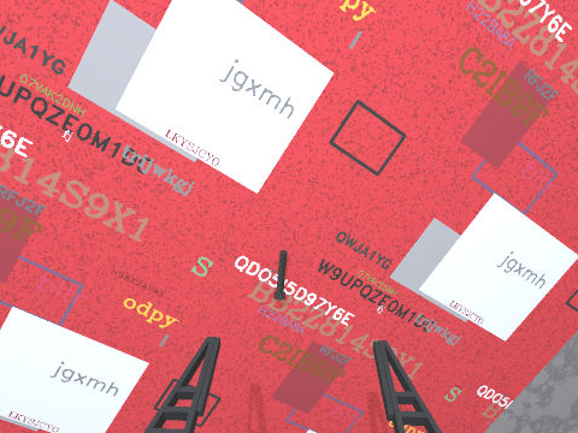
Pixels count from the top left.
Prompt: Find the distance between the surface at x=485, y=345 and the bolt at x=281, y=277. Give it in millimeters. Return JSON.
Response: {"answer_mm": 138}

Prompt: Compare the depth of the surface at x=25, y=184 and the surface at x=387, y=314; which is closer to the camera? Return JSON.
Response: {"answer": "surface at x=25, y=184"}

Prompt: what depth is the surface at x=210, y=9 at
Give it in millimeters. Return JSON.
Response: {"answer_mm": 154}

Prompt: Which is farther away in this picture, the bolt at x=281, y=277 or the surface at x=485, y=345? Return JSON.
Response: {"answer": "surface at x=485, y=345"}

